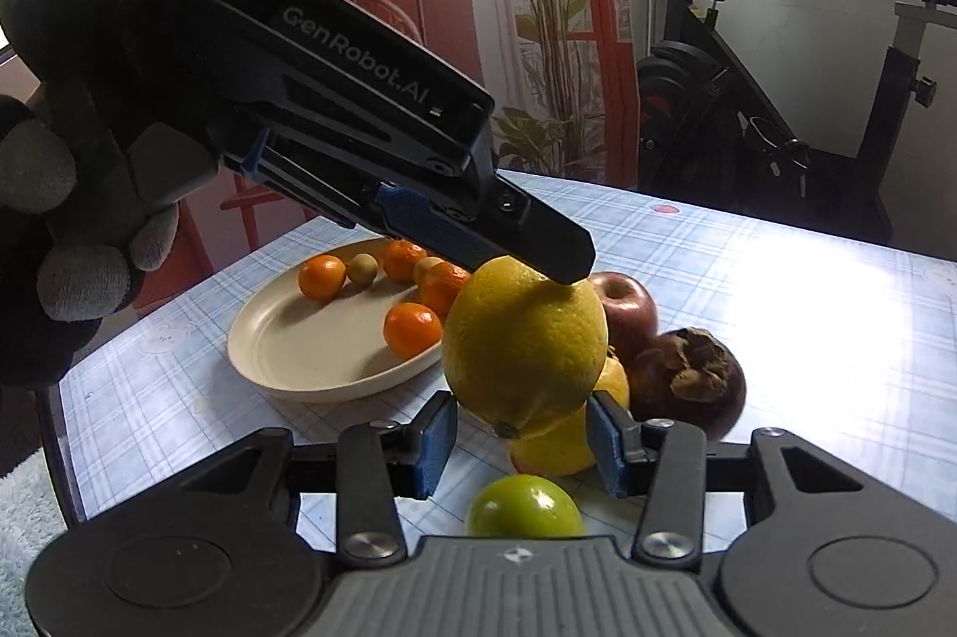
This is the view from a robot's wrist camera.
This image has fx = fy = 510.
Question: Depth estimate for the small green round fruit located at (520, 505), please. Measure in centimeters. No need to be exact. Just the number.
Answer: 18

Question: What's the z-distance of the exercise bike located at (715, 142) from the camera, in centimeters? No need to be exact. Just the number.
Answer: 110

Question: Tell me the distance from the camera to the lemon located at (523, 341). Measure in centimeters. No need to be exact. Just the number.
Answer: 13

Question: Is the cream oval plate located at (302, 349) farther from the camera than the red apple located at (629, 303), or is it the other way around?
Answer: cream oval plate

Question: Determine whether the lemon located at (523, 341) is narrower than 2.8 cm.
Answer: No.

